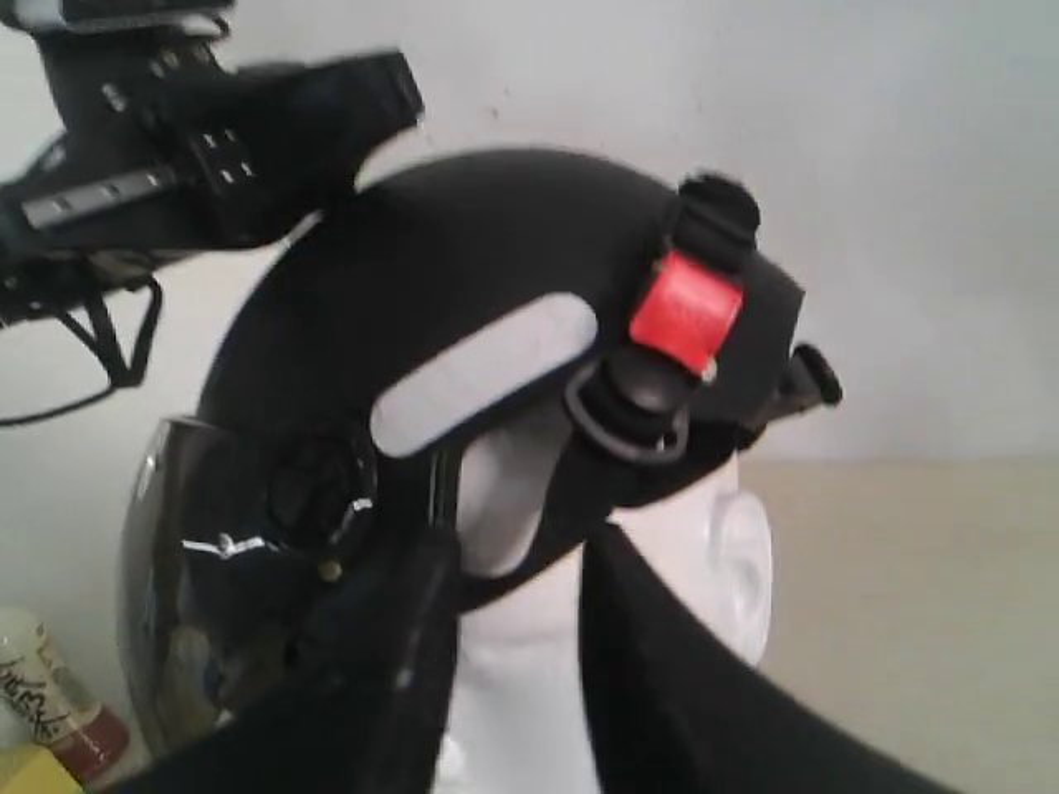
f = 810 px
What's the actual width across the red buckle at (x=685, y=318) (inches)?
0.9 inches
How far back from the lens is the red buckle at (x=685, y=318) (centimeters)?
19.9 centimeters
